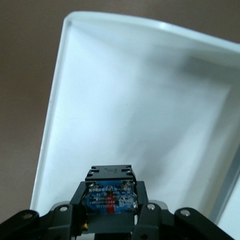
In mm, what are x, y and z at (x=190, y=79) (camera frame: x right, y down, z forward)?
(82, -47, 224)

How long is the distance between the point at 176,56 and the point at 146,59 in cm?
3.4

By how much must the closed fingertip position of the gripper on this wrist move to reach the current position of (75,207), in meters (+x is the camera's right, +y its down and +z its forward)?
(-0.021, -0.005, -0.043)

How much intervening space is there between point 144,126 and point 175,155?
56 mm

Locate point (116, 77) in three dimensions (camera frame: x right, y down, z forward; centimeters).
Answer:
(-0.3, -4.7, 21.1)

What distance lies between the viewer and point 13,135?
1.372 feet

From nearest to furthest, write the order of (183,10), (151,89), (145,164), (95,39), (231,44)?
1. (231,44)
2. (95,39)
3. (151,89)
4. (145,164)
5. (183,10)

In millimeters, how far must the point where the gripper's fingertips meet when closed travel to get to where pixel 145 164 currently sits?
96

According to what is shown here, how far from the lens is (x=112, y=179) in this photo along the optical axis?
133 mm

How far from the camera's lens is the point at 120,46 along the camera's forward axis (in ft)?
0.634

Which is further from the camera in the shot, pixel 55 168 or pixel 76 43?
pixel 55 168

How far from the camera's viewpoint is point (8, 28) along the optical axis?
37.5 centimetres

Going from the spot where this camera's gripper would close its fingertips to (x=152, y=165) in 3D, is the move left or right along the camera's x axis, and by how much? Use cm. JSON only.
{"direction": "right", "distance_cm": 5.0}

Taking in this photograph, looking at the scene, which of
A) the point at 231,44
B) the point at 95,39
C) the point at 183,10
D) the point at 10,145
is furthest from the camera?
the point at 10,145

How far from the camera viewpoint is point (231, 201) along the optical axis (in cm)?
17.2

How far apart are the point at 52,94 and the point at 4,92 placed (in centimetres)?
25.3

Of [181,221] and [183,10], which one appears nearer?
[181,221]

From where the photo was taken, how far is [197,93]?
8.96 inches

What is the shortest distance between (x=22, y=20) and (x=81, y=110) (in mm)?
272

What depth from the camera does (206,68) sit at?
21.5 centimetres

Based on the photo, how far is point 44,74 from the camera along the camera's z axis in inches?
15.48

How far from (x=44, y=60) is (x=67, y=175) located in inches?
9.76

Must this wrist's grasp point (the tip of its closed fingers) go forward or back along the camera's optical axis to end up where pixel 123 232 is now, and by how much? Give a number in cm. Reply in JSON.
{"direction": "back", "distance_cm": 4.1}

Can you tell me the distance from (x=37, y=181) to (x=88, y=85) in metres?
0.145

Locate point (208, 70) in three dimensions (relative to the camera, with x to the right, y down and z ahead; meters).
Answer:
(0.100, -0.056, 0.215)

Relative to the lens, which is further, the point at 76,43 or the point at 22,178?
the point at 22,178

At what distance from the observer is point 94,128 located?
0.239 metres
